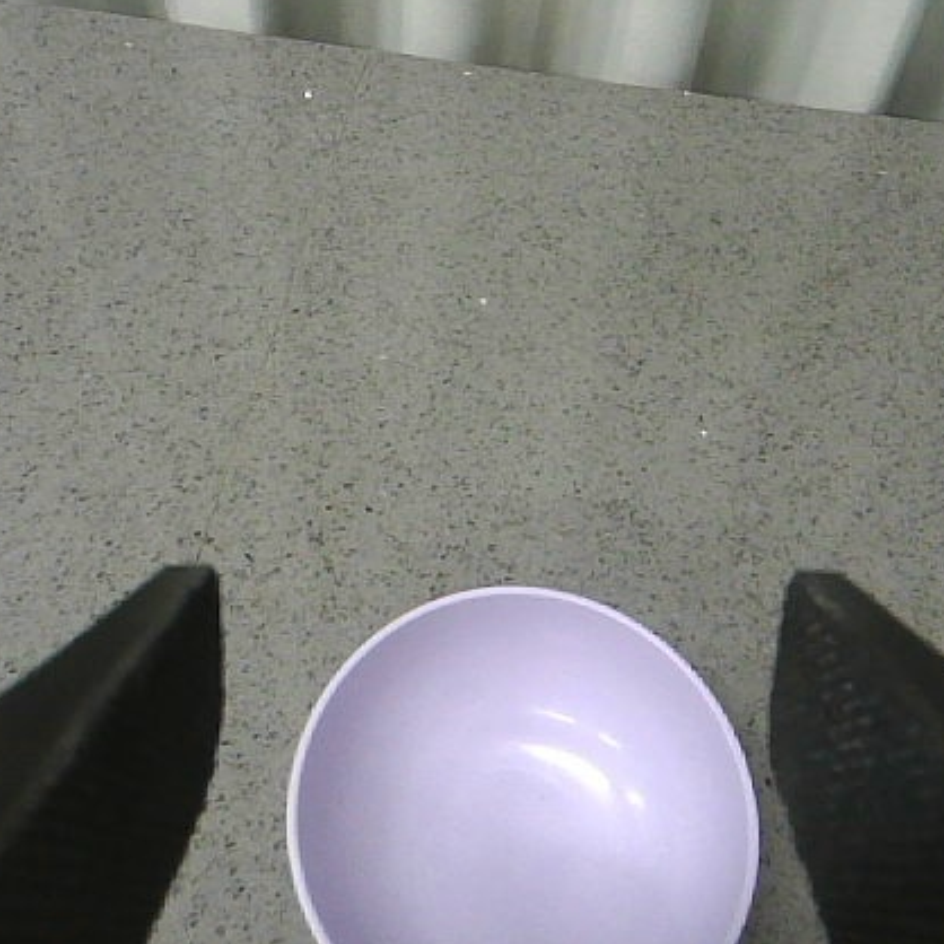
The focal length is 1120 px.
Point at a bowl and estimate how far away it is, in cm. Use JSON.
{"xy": [520, 778], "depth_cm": 36.5}
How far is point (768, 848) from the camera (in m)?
0.37
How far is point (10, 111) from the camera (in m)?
0.59
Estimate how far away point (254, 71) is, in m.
0.64
